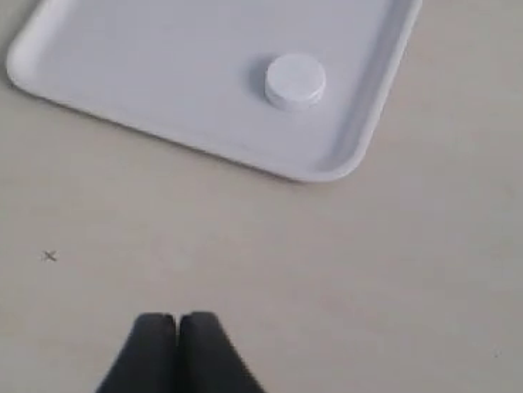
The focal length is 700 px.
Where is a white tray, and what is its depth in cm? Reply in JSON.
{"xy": [155, 36], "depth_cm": 50.9}
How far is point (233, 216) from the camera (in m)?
0.43
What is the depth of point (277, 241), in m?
0.42
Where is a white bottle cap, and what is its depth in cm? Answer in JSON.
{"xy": [294, 88], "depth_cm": 46.3}
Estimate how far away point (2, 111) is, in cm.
49.0
